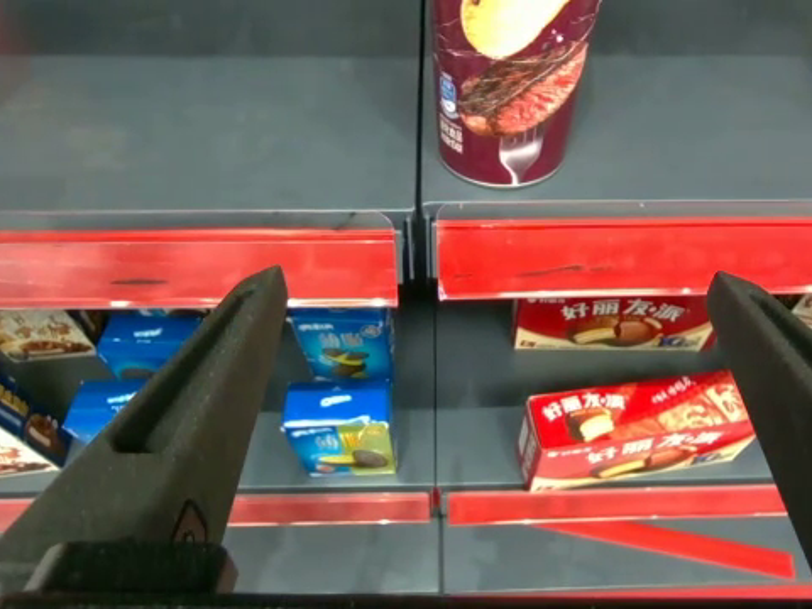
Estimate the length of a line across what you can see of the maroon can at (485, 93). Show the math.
Physical size: about 5.8 cm
Edge pixels: (437, 93), (574, 93)
Size in pixels = 574 - 437 = 137 px
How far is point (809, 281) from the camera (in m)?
0.259
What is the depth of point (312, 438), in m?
0.446
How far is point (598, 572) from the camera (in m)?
0.705
